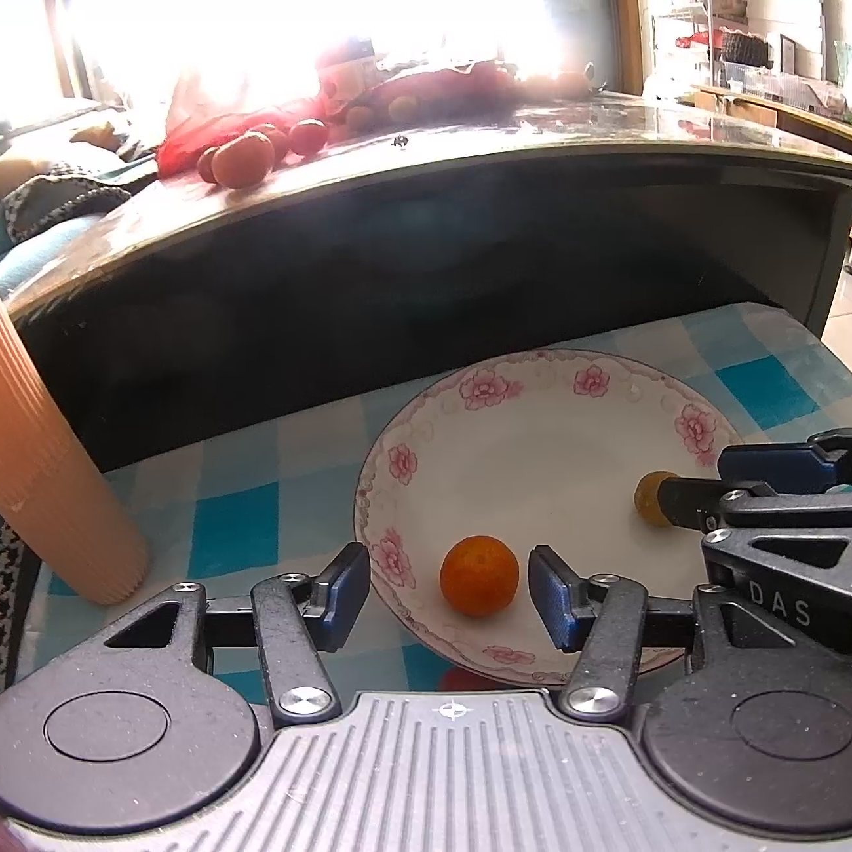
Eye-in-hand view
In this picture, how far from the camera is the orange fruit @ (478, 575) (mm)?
183 mm.

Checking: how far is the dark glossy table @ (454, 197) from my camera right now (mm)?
221 mm.

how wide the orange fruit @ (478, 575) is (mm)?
32 mm.

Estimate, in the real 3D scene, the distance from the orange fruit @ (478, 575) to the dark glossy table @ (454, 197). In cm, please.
18 cm.

